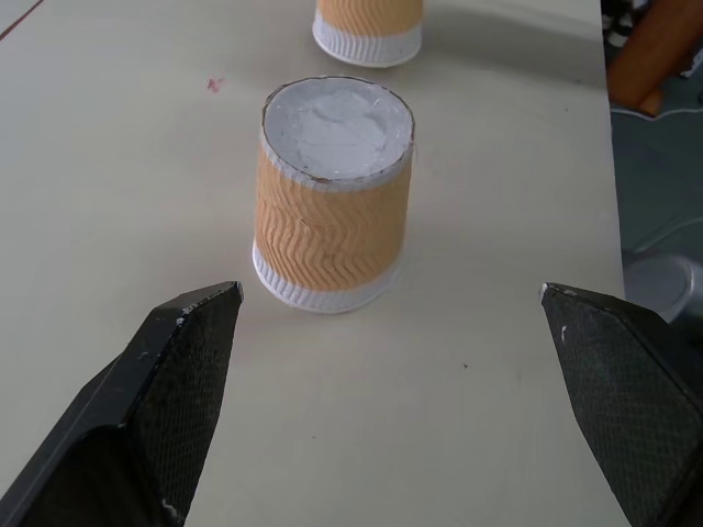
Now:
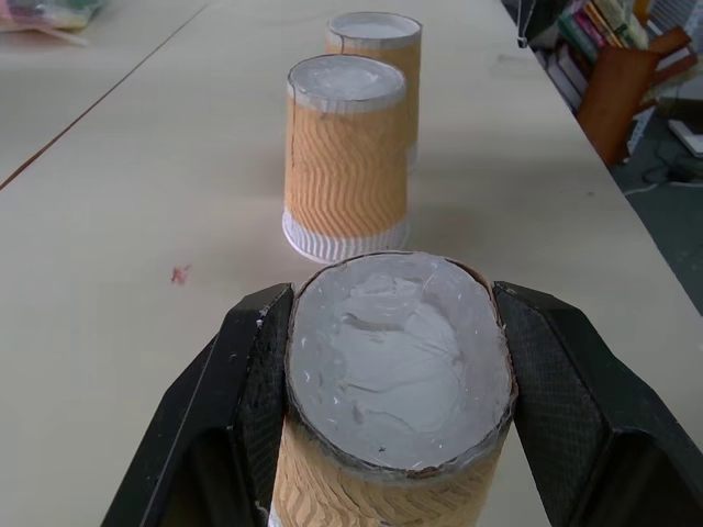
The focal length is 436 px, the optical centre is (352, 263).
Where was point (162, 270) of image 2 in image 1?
[202, 78]
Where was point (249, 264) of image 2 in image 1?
[274, 86]
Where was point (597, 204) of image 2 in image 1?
[584, 92]
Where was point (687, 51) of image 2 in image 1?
out of view
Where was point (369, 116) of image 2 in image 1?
out of view
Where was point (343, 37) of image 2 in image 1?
out of view
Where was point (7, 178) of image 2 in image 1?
out of view
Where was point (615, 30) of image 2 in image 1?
out of view
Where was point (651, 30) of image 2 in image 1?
out of view
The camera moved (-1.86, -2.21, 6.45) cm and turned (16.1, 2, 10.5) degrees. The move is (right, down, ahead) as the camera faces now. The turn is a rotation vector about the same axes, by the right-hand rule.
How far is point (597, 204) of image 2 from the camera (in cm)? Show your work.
Same point in image 1: (584, 92)
Lens distortion: small
Corrected for the turn = (584, 92) rotated by (-16.1, -2, -10.5) degrees = (527, 190)
Disparity in x = 527 - 597 = -70 px
Pixels from centre = 527 - 352 = 175 px
Depth = (focal length * move right - pixels from centre * move ahead) / disparity = (436 * (-1.86) - 175 * 6.45) / (-70) = (-810.96 - 1128.75) / (-70) = -1939.71 / (-70) = 27.7 cm
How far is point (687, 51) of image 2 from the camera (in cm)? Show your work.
Same point in image 1: out of view, so can't triangulate
Estimated depth ≈ 115.8 cm
